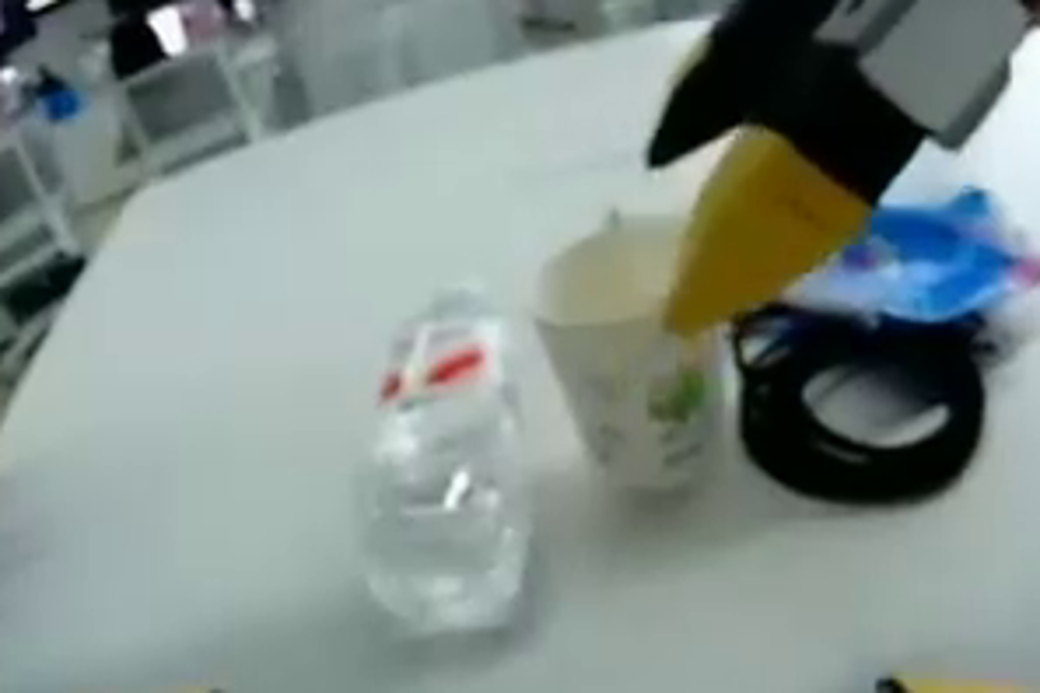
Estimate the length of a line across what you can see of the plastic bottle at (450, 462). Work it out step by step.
Actual size ≈ 5.4 cm
Opposite edges: (365, 462), (520, 462)
Size in pixels = 520 - 365 = 155 px
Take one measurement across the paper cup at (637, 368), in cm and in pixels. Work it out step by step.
Actual size ≈ 9.7 cm
Opposite edges: (596, 234), (675, 488)
Size in pixels = √((675 - 596)² + (488 - 234)²) = 266 px
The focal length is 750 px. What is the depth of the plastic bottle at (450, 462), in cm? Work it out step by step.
Distance = focal length · actual size / size in pixels = 750 · 5.4 / 155 = 26.1 cm
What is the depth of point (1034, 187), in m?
0.42
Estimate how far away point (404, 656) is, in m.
0.23
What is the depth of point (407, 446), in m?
0.25
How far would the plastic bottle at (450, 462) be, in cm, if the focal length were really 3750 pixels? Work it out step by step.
Distance = focal length · actual size / size in pixels = 3750 · 5.4 / 155 = 130.6 cm
